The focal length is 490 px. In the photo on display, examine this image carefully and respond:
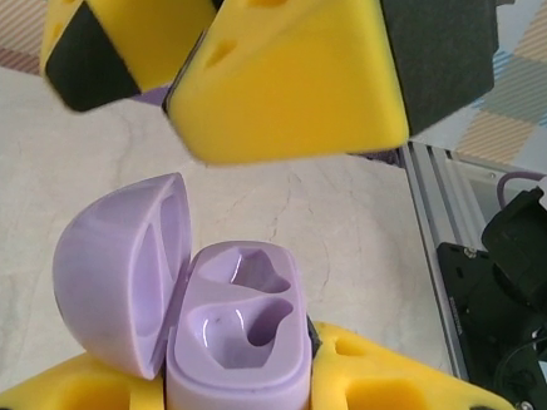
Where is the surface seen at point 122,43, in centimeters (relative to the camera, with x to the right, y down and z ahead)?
(-3.9, -4.2, 12.3)

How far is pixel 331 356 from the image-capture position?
0.07 metres

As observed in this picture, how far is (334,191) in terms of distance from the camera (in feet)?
2.00

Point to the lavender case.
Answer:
[231, 369]

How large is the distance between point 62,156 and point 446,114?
0.51 meters

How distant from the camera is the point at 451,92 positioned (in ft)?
0.31

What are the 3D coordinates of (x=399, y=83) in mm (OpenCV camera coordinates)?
(21, -20, 82)

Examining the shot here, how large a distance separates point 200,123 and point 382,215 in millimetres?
538

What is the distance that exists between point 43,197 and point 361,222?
0.35 meters

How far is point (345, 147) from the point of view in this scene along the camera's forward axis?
0.289 ft

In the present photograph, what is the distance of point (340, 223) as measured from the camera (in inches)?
22.40

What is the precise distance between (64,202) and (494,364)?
1.419ft

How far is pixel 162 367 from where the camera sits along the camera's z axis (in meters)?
0.07

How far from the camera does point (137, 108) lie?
632 mm

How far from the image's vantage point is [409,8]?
7.7 cm

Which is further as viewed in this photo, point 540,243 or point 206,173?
point 206,173

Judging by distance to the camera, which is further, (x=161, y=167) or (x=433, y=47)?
(x=161, y=167)

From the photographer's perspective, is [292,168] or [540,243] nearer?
[540,243]
